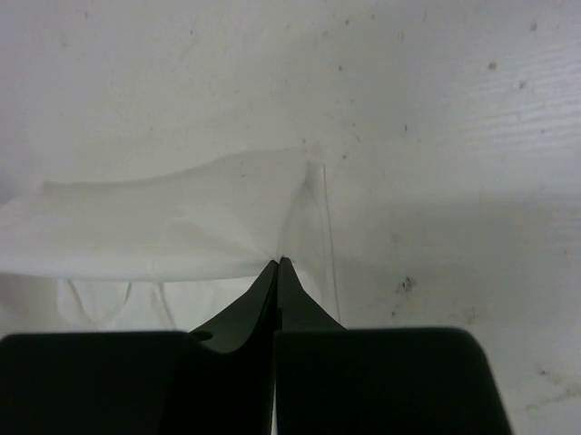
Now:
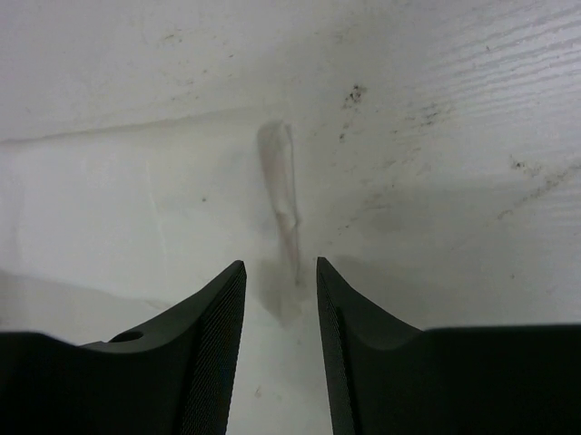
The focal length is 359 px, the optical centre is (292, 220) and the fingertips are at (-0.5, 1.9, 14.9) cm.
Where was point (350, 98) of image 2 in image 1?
[402, 286]
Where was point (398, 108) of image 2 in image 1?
[442, 304]
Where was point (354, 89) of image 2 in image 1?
[406, 280]
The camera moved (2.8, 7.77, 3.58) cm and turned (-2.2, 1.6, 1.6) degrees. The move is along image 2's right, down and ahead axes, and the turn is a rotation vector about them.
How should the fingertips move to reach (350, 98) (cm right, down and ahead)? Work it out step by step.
Match in image 1: (402, 286)
Lens distortion: small
Without the rotation = (402, 286) rotated by (2.2, -1.6, -1.6) degrees = (392, 268)
Disparity in y = 268 − 98 = 170 px
Pixels from centre = 268 − 220 = 48 px
Depth = (focal length × move down − pixels from centre × move ahead) ÷ disparity = (359 × 7.77 − 48 × 3.58) ÷ 170 = (2789.43 − 171.84) ÷ 170 = 2617.59 ÷ 170 = 15.4 cm
Right of the camera = (x − centre x) × depth ÷ focal length = (350 − 292) × 15.4 ÷ 359 = 2.5 cm
Down from the camera = (y − centre y) × depth ÷ focal length = (98 − 220) × 15.4 ÷ 359 = -5.2 cm
From the fingertips = (right, down, depth) − fingertips = (2.5, -5.2, 15.4) − (-0.5, 1.9, 14.9) = (3.0, -7.1, 0.5) cm
Between the fingers? no
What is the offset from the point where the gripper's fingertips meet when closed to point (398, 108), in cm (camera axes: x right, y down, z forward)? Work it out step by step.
Match in image 1: (442, 304)
Lens distortion: small
Without the rotation = (442, 304) rotated by (2.2, -1.6, -1.6) degrees = (431, 285)
Disparity in y = 285 − 108 = 177 px
Pixels from centre = 285 − 220 = 65 px
Depth = (focal length × move down − pixels from centre × move ahead) ÷ disparity = (359 × 7.77 − 65 × 3.58) ÷ 177 = (2789.43 − 232.7) ÷ 177 = 2556.73 ÷ 177 = 14.4 cm
Right of the camera = (x − centre x) × depth ÷ focal length = (398 − 292) × 14.4 ÷ 359 = 4.3 cm
Down from the camera = (y − centre y) × depth ÷ focal length = (108 − 220) × 14.4 ÷ 359 = -4.5 cm
From the fingertips = (right, down, depth) − fingertips = (4.3, -4.5, 14.4) − (-0.5, 1.9, 14.9) = (4.8, -6.4, -0.5) cm
Between the fingers? no
